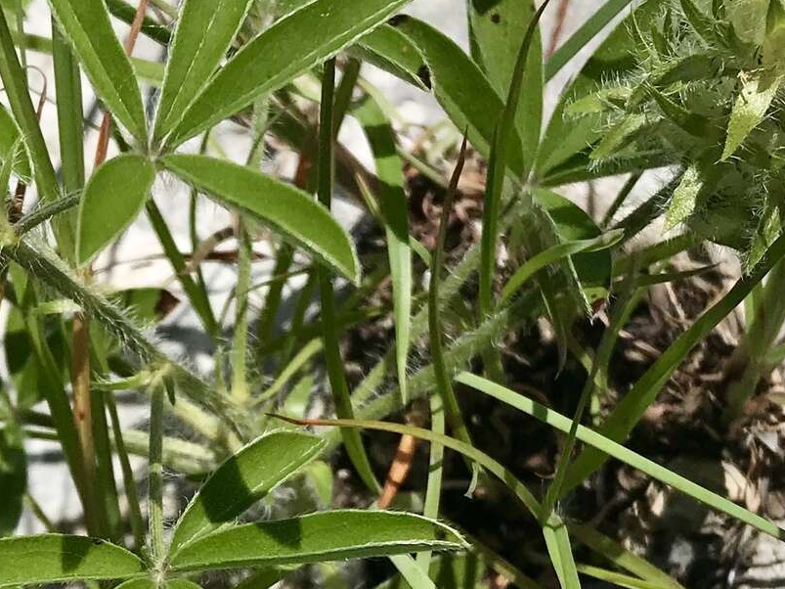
1. What's the straight distance from the fuzzy flower bud head at x=780, y=51 over to the green leaflet at x=307, y=541?
Options: 8.2 cm | 4.2 cm | 15.9 cm | 30.8 cm
8.2 cm
2. What's the physical length of the green leaflet at x=307, y=541?
Options: 3.6 cm | 0.9 cm | 1.8 cm | 0.4 cm
3.6 cm
